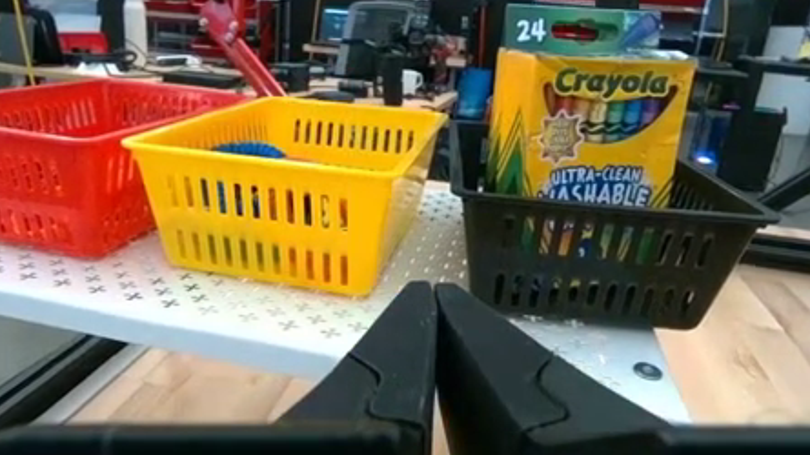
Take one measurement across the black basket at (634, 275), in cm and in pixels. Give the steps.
True size ≈ 9.7 cm
Edge pixels: (465, 212), (734, 264)
Size in the image = √((734 − 465)² + (264 − 212)²) = 274 px
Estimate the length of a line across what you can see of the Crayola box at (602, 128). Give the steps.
True size ≈ 7.6 cm
Edge pixels: (493, 117), (679, 136)
Size in the image = √((679 − 493)² + (136 − 117)²) = 187 px
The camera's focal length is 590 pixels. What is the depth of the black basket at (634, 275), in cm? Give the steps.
Distance = focal length × true size ÷ size in the image = 590 × 9.7 ÷ 274 = 20.9 cm
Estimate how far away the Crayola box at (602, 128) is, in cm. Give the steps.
Distance = focal length × true size ÷ size in the image = 590 × 7.6 ÷ 187 = 24.0 cm
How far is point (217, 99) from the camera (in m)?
0.362
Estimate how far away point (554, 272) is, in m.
0.218
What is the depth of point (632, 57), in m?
0.232
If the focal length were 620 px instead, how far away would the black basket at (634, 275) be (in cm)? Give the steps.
Distance = focal length × true size ÷ size in the image = 620 × 9.7 ÷ 274 = 21.9 cm
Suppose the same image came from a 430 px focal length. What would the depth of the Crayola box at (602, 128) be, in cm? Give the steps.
Distance = focal length × true size ÷ size in the image = 430 × 7.6 ÷ 187 = 17.5 cm
